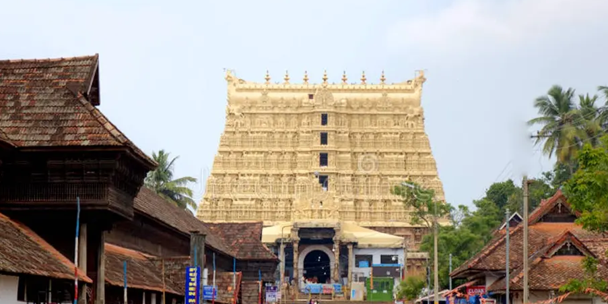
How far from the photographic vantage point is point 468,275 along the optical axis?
48214 mm

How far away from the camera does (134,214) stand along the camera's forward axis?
33.4 metres

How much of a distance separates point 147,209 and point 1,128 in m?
12.9

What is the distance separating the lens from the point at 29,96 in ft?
82.5

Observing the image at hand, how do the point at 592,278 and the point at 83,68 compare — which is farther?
the point at 592,278

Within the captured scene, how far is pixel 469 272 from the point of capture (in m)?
46.7

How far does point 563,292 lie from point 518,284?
1.84 metres

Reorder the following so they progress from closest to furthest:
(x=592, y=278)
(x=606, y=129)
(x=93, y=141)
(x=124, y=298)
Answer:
(x=93, y=141) → (x=124, y=298) → (x=592, y=278) → (x=606, y=129)

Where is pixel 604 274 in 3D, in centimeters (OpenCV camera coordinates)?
(1051, 425, 4037)

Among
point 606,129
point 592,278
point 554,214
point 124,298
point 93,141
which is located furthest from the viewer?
point 606,129

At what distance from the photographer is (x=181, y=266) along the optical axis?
115 feet

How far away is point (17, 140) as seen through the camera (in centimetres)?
2381

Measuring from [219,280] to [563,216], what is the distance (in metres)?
15.6

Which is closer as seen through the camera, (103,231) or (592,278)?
(103,231)

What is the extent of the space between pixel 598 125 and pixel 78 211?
57.1m

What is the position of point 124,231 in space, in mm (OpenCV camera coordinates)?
(-5213, 2313, 33763)

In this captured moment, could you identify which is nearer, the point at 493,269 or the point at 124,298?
the point at 124,298

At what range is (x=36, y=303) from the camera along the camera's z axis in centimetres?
2292

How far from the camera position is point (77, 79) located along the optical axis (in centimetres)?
2555

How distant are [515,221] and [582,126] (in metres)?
11.6

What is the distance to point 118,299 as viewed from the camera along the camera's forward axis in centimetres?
2895

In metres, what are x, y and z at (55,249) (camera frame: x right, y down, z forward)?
(-5.24, 2.06, 24.48)

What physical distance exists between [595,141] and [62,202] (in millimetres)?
56302
